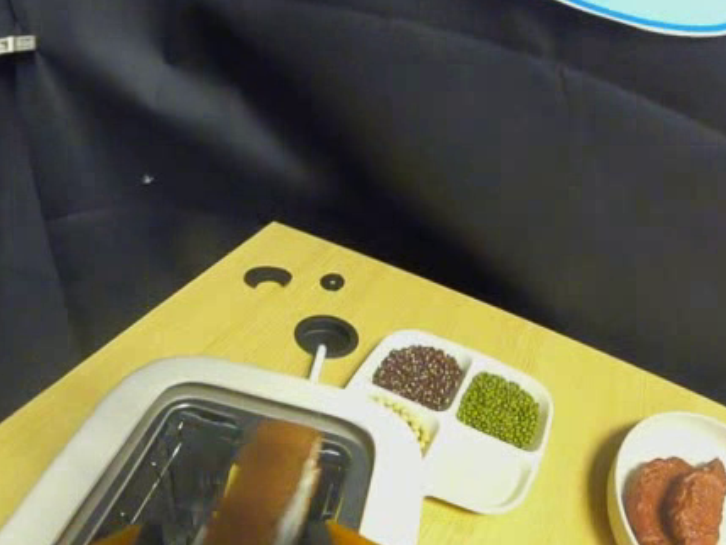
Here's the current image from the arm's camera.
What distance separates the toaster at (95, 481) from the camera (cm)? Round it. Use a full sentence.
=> The toaster at (95, 481) appears at a camera distance of 15 centimetres.
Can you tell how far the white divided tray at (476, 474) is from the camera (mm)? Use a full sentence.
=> From the viewpoint of this photo, the white divided tray at (476, 474) is 344 millimetres away.
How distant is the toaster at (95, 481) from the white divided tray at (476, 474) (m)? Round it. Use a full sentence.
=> The actual distance between the white divided tray at (476, 474) and the toaster at (95, 481) is close to 0.27 metres.
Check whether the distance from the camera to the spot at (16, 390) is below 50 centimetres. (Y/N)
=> N
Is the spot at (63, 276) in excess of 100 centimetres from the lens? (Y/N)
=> N
